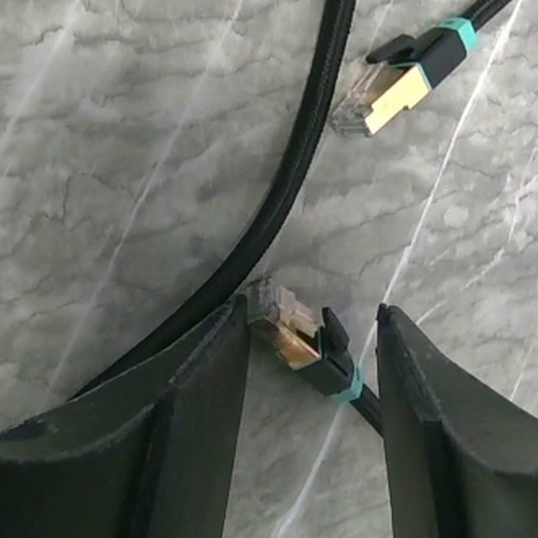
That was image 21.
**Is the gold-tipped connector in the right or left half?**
right

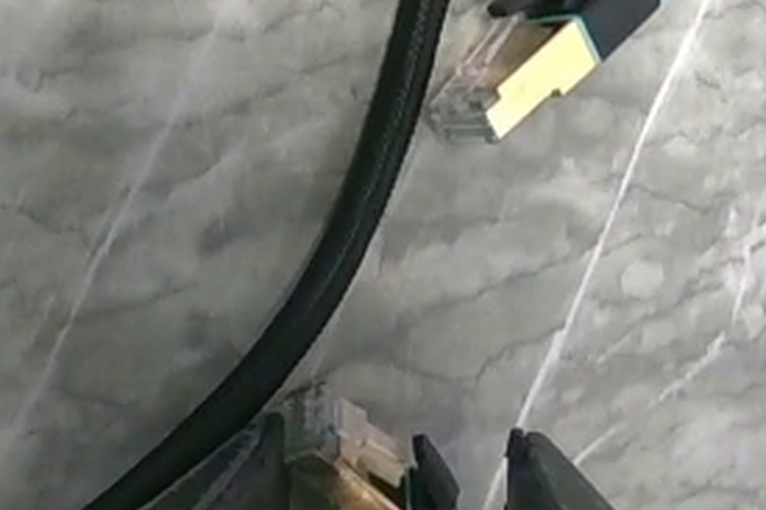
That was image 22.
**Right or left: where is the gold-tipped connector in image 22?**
right

